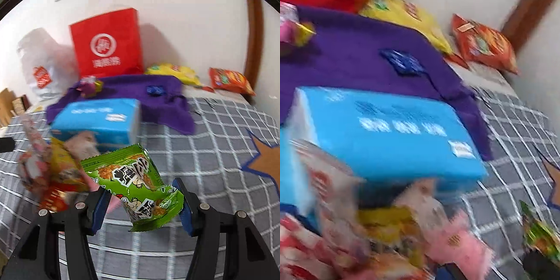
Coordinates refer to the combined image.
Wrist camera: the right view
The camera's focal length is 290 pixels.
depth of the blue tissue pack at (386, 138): 0.210 m
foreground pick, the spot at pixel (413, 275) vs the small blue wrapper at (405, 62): the spot at pixel (413, 275)
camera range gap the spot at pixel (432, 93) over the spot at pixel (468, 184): 0.136 m
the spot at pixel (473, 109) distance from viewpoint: 0.364 m
